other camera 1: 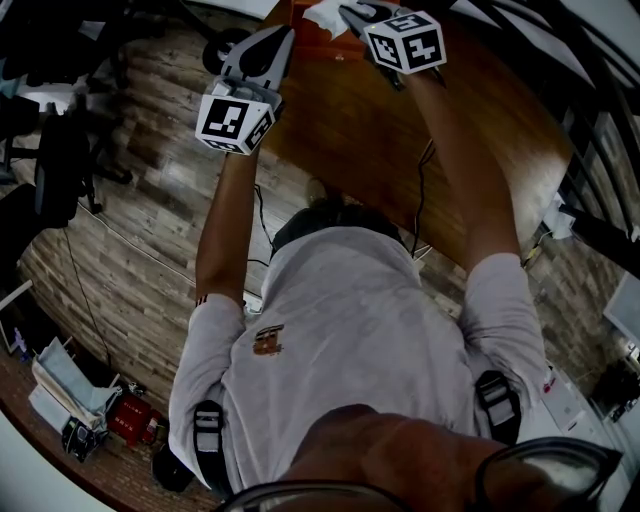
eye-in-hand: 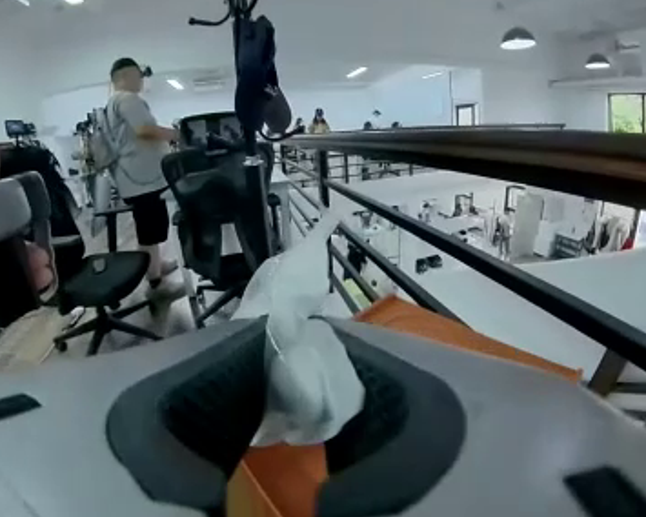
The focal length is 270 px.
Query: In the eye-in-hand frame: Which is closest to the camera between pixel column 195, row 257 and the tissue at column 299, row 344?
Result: The tissue at column 299, row 344
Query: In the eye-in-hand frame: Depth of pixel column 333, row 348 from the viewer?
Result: 10.3 cm
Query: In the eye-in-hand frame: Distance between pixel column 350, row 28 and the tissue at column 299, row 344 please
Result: 493.7 cm
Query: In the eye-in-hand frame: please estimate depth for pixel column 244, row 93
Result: 53.7 cm
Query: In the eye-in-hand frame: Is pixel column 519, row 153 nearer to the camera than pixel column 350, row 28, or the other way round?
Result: Pixel column 519, row 153
